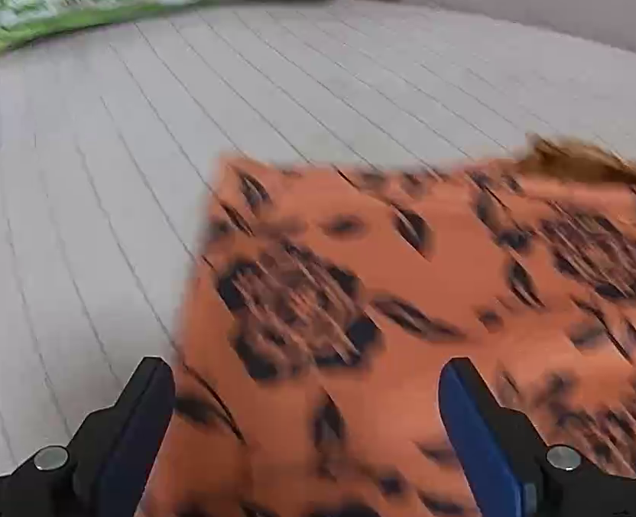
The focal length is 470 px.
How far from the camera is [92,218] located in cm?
27.5

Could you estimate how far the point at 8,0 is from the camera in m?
0.410

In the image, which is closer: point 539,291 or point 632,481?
point 632,481

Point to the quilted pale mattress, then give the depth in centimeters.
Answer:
(0,192), 29.8 centimeters

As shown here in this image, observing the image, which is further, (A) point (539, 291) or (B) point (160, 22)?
(B) point (160, 22)

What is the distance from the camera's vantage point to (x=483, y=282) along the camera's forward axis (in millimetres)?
223

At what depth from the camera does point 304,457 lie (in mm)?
170

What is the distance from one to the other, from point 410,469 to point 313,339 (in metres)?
0.070

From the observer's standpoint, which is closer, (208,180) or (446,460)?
(446,460)

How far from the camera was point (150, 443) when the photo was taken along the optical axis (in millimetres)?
91

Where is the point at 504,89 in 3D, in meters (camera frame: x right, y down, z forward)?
(0.173, -0.153, 0.388)

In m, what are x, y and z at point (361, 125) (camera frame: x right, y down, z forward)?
(0.033, -0.099, 0.340)

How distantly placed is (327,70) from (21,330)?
0.327 meters

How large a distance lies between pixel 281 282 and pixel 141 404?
0.132 m

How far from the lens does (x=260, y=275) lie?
22.2 cm

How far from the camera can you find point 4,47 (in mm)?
455

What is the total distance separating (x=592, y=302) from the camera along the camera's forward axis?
8.36 inches

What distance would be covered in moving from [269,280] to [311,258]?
0.023 metres
